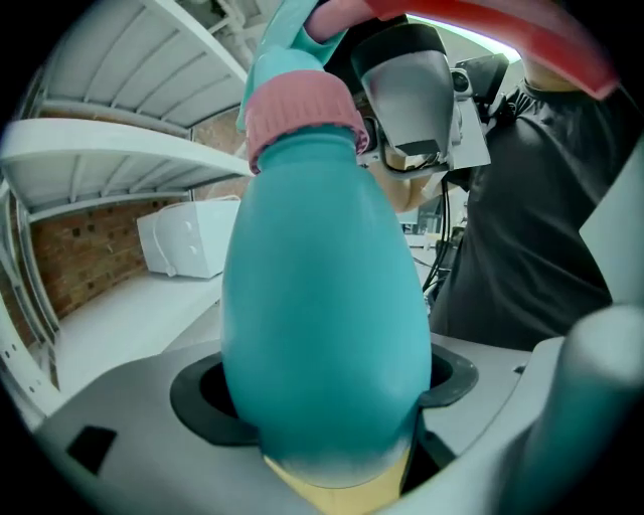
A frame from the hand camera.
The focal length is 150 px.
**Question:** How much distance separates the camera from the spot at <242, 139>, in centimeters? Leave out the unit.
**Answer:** 131.2

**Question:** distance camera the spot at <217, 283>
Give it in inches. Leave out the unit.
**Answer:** 17.5

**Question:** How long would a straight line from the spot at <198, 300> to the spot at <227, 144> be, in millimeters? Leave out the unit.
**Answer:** 1577

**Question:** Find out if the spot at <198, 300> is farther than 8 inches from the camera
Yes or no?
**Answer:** Yes

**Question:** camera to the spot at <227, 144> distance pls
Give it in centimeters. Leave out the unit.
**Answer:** 113.0

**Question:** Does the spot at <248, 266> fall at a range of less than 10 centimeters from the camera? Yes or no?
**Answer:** Yes

